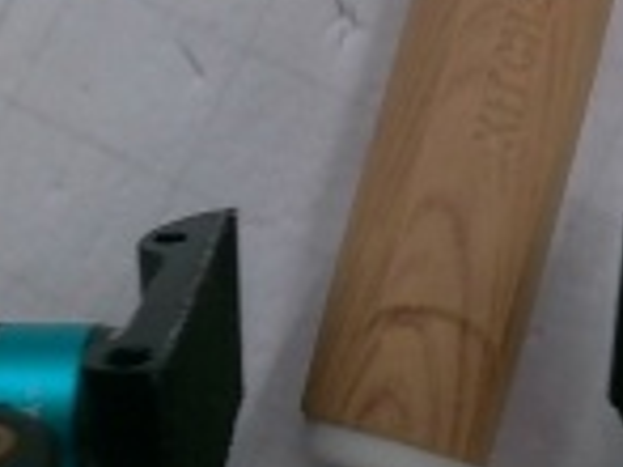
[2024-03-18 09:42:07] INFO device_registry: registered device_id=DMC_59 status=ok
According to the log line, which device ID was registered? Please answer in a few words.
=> DMC_59
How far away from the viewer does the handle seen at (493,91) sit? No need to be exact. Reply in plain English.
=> The depth is 4 inches.
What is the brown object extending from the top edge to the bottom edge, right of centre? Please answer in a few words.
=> A wooden handle
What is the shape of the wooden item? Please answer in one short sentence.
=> It is long and straight, like a bar or rod.
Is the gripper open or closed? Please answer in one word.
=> Open
